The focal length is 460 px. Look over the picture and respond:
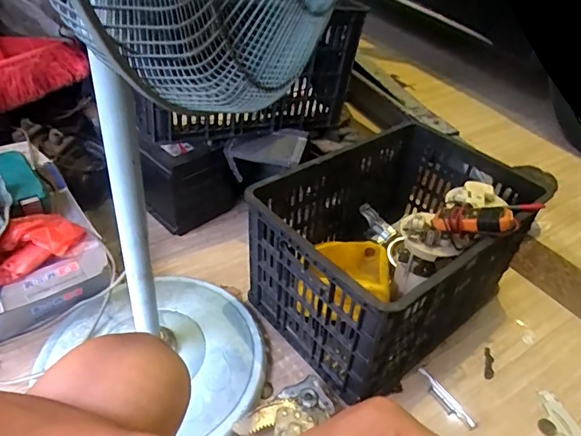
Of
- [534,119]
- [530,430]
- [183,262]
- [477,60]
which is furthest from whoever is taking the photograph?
[477,60]

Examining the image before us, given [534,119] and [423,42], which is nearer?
[534,119]

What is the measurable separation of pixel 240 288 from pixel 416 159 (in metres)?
0.48

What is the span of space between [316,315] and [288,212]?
20.8 cm

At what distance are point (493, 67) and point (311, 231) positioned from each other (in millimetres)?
1245

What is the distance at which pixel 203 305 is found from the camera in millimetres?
854

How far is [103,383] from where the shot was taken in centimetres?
30.9

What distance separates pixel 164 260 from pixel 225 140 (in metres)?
0.30

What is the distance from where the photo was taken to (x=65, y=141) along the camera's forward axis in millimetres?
1001

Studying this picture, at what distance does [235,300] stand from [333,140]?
16.57 inches

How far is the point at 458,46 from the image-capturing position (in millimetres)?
1804

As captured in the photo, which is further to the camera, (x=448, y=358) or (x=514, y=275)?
(x=514, y=275)

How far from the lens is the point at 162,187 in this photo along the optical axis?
985mm

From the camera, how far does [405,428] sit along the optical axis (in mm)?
210

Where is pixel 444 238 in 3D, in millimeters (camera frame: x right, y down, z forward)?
(260, 34, 768)

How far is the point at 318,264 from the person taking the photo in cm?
66.7

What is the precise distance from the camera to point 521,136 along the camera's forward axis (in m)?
1.53

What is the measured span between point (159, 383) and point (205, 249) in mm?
708

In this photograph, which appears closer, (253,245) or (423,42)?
(253,245)

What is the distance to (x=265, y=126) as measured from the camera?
3.186ft

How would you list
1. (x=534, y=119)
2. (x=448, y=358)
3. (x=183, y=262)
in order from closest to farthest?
1. (x=448, y=358)
2. (x=183, y=262)
3. (x=534, y=119)

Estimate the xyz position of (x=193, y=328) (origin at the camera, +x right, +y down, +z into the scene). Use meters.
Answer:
(-0.170, 0.193, 0.801)

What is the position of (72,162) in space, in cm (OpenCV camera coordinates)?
(-48.1, -12.3, 100.5)
